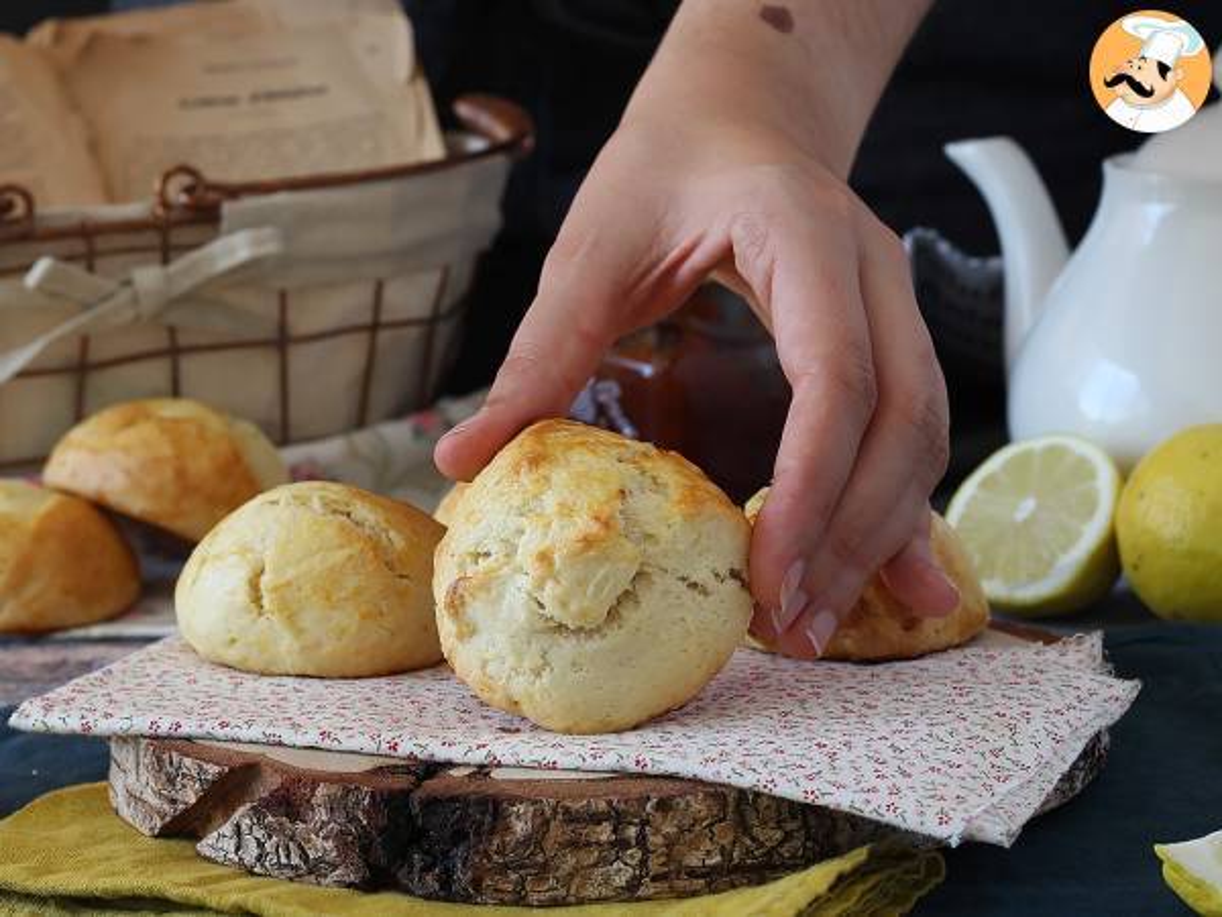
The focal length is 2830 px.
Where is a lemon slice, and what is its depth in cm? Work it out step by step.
Location: (1041, 524)
Opposite edges: (1037, 614), (1045, 437)
Apparent span = √((1045 − 1037)² + (614 − 437)²) = 177 px
True span ≈ 5.1 cm
Depth = focal length × true span / apparent span = 2830 × 5.1 / 177 = 81.5 cm
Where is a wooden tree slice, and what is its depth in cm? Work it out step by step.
Location: (477, 820)
Opposite edges: (110, 795), (1080, 787)
Apparent span = √((1080 − 110)² + (795 − 787)²) = 970 px
True span ≈ 20.2 cm
Depth = focal length × true span / apparent span = 2830 × 20.2 / 970 = 58.9 cm
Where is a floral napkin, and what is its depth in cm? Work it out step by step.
Location: (730, 732)
Opposite edges: (21, 708), (1096, 732)
Apparent span = √((1096 − 21)² + (732 − 708)²) = 1075 px
True span ≈ 23.5 cm
Depth = focal length × true span / apparent span = 2830 × 23.5 / 1075 = 61.9 cm
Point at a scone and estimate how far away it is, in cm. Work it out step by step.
Location: (589, 579)
Opposite edges: (434, 587), (744, 571)
Apparent span = √((744 − 434)² + (587 − 571)²) = 310 px
True span ≈ 6.7 cm
Depth = focal length × true span / apparent span = 2830 × 6.7 / 310 = 61.2 cm
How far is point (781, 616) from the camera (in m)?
0.628
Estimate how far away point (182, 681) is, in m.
0.653
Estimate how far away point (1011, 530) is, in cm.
82.7
